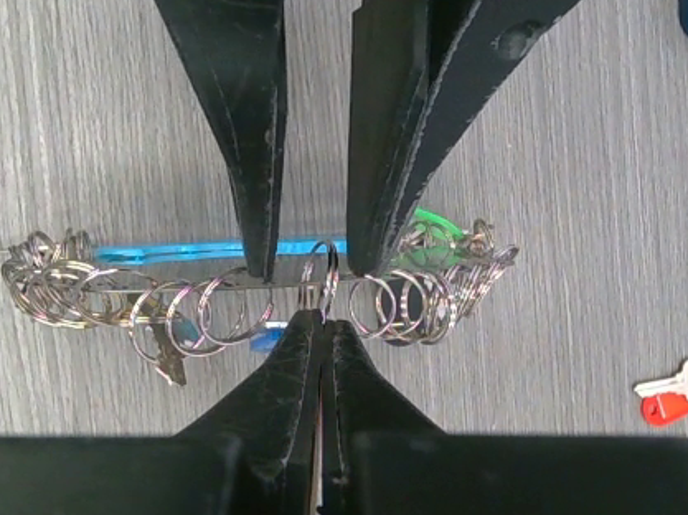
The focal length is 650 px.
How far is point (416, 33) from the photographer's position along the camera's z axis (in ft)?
0.355

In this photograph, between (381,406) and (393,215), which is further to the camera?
(393,215)

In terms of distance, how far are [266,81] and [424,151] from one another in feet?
0.120

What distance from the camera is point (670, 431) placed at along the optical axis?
0.369 meters

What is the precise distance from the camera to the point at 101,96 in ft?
0.883

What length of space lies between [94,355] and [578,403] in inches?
9.75

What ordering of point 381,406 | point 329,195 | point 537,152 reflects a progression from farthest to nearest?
point 537,152 > point 329,195 > point 381,406

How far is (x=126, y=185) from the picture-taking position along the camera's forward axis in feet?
0.900

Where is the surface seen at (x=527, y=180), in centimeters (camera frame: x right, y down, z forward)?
(9.4, -4.0, 33.4)

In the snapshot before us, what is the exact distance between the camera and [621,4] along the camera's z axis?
1.135 ft

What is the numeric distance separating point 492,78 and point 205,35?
5.0cm

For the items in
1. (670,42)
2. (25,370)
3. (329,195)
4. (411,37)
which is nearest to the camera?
(411,37)

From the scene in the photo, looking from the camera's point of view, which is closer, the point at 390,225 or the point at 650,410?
the point at 390,225

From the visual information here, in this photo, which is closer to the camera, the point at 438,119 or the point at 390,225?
the point at 438,119

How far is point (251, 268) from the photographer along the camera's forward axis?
6.06 inches

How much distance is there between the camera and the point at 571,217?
0.343m

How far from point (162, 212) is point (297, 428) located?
215 millimetres

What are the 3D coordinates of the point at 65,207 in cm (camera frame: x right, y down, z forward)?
(-11.7, -2.1, 26.7)

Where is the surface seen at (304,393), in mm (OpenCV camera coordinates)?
(-6, 20, 95)

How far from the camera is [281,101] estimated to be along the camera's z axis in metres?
0.116

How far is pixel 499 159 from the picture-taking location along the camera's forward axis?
12.93 inches

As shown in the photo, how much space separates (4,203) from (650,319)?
331 mm
